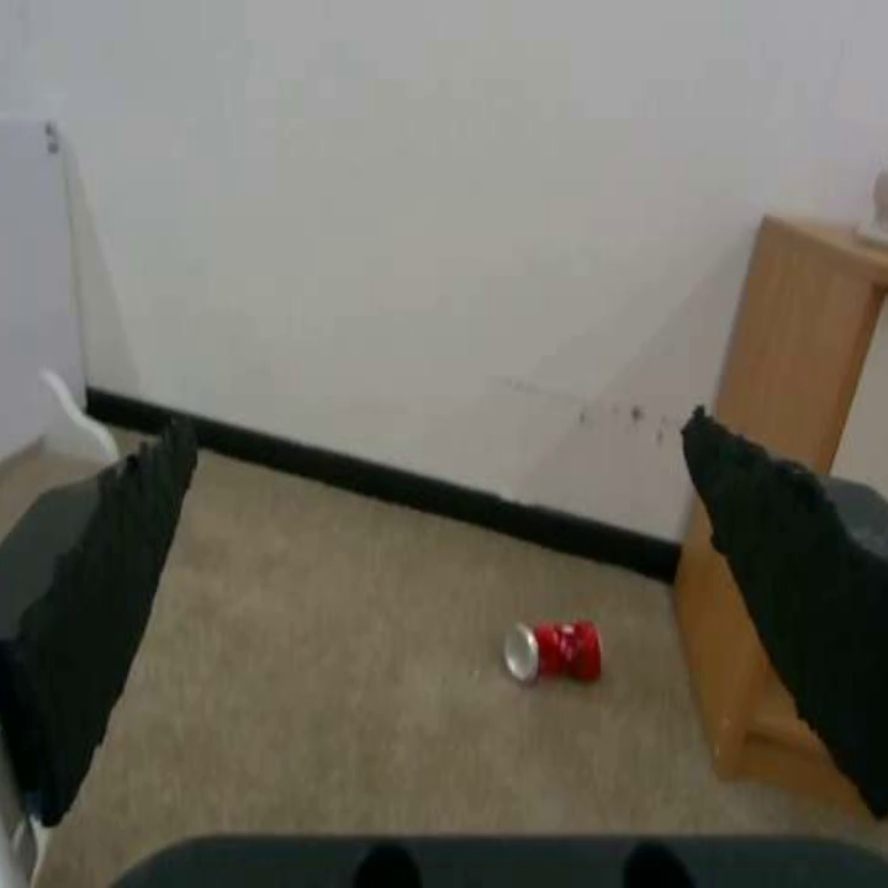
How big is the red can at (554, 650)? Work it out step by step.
Real size: about 12.2 cm
Opposite edges: (503, 652), (601, 650)
Size in pixels = sqrt((601 - 503)^2 + (652 - 650)^2) = 98 px
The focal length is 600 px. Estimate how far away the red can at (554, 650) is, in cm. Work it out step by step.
Depth = focal length * real size / size in pixels = 600 * 12.2 / 98 = 74.7 cm
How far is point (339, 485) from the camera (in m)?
1.050
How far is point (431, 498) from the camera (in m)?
1.014
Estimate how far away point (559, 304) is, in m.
0.882
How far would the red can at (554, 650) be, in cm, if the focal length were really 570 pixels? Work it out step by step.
Depth = focal length * real size / size in pixels = 570 * 12.2 / 98 = 71.0 cm
